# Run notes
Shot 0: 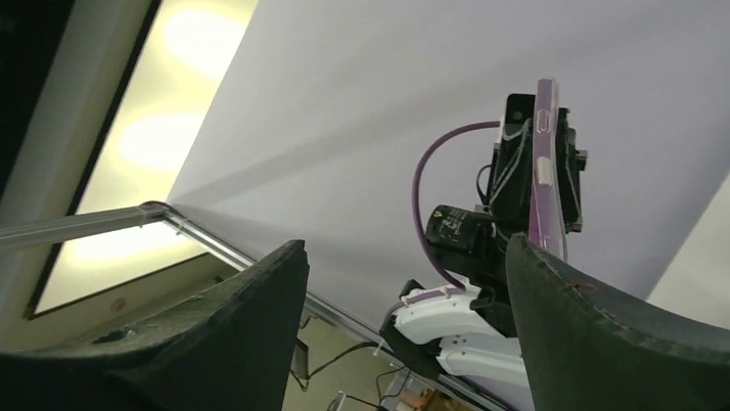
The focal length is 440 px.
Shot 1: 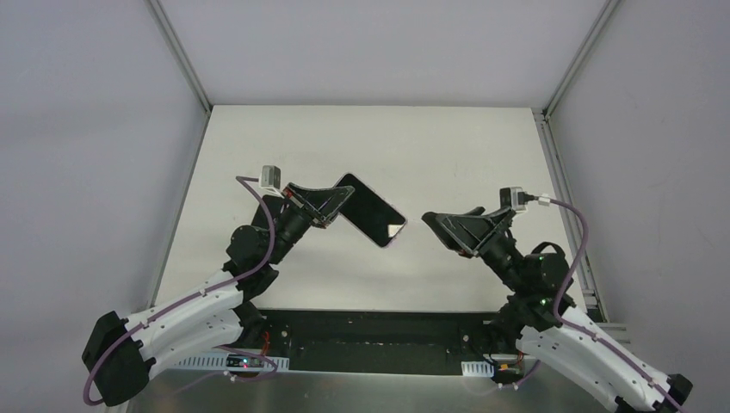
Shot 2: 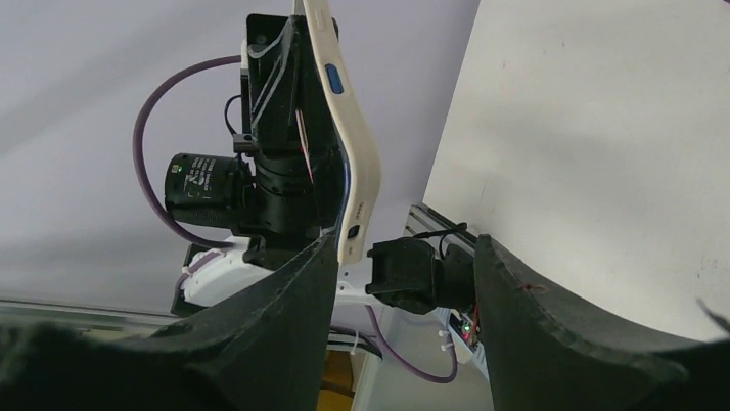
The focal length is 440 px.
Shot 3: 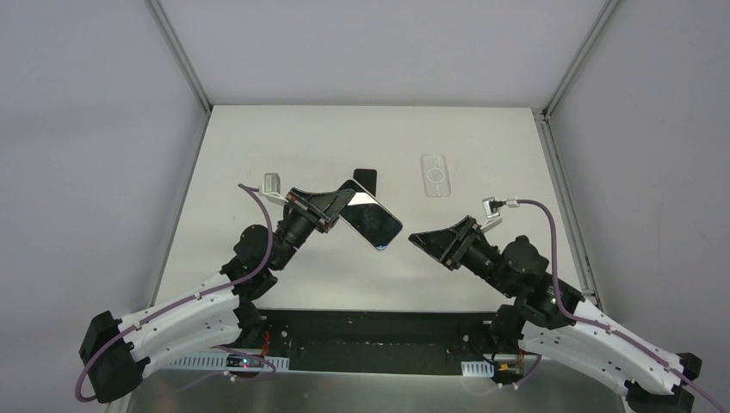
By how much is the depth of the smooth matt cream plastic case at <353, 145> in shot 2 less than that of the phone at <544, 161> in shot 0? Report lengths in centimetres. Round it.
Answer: 4 centimetres
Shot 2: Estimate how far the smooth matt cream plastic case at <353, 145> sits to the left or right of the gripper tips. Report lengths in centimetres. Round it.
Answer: 2 centimetres to the left
